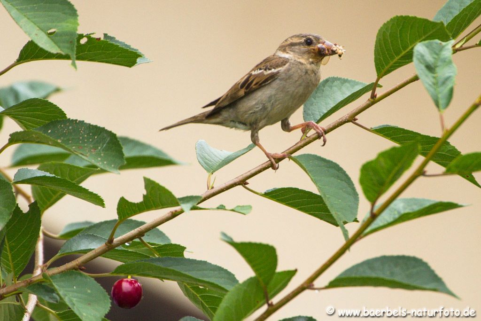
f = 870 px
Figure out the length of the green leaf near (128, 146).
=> 10.7 cm.
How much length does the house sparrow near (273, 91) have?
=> 16.5 cm.
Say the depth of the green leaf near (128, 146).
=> 55.4 cm.
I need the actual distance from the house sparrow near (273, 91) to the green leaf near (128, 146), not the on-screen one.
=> 21.0 cm.
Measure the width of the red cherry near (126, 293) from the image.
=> 1.9 cm.
